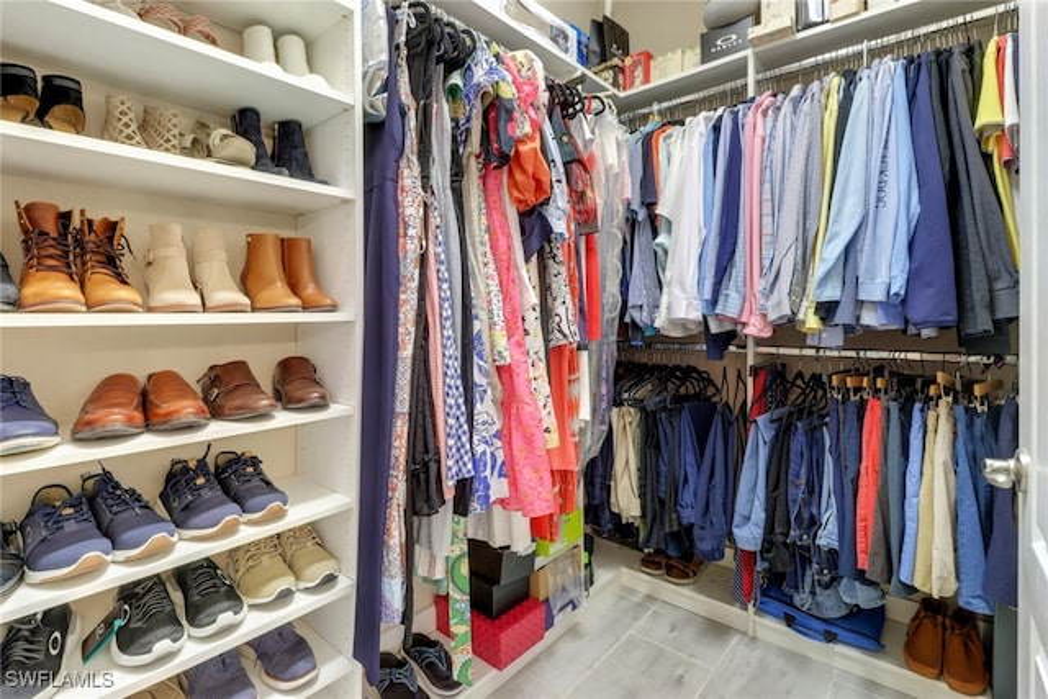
Which of these two is further from the camera: the brown leather boot near (48,261), the pink garment near (516,375)?
pink garment
What's the camera's distance to the surface at (501,523)? Use feet. Digits only.
5.1
How far back from the lens is the surface at (369,547)? Use feet. Digits only.
4.1
